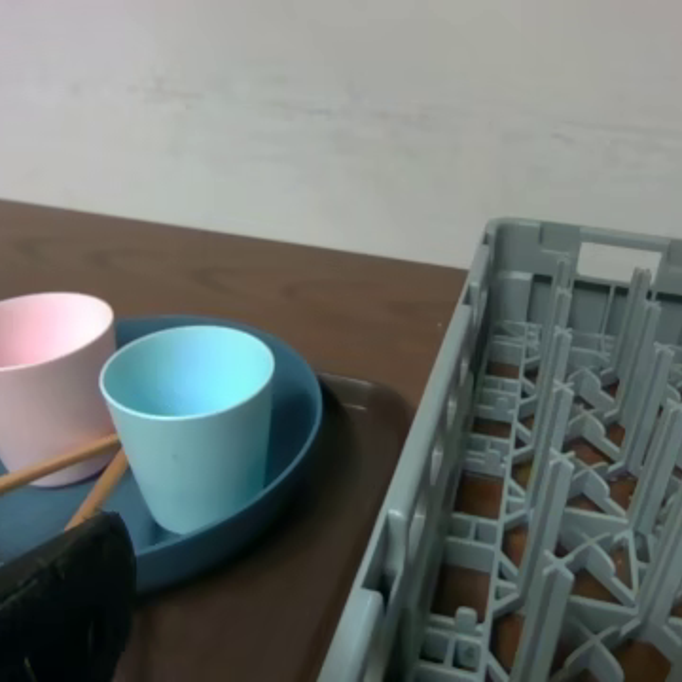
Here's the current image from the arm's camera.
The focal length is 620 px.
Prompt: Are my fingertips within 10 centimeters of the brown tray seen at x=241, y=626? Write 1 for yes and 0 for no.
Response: 0

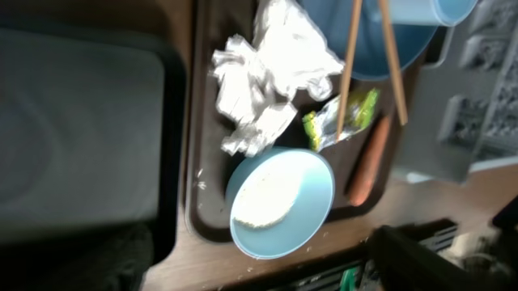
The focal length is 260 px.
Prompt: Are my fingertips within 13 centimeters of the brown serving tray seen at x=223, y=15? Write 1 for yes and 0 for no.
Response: 0

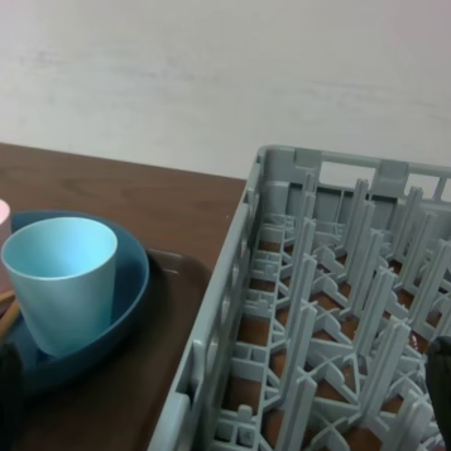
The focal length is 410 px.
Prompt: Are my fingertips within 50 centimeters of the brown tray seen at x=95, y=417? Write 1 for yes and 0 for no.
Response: 1

